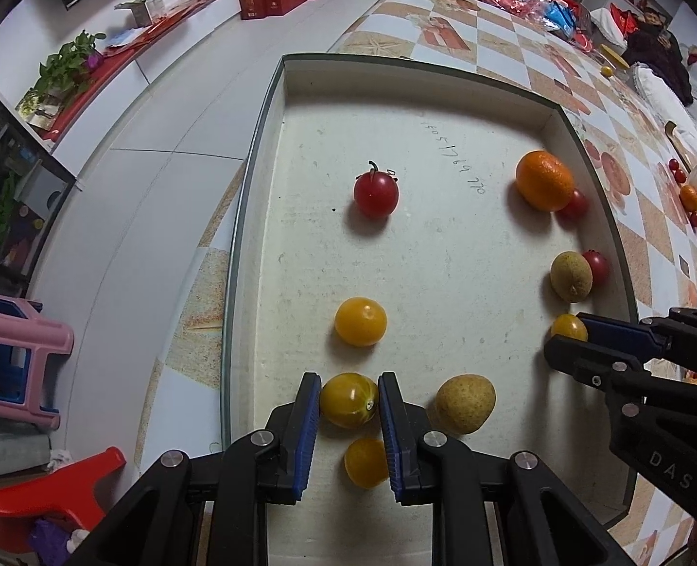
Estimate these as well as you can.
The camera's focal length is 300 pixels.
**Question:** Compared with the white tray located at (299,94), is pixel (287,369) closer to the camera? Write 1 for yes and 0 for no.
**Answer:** 1

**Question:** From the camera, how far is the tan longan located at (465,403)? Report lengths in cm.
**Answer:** The range from the camera to the tan longan located at (465,403) is 10.3cm.

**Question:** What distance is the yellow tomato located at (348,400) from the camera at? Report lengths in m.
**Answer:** The camera is separated from the yellow tomato located at (348,400) by 0.106m.

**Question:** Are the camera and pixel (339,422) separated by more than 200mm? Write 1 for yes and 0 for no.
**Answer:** 0

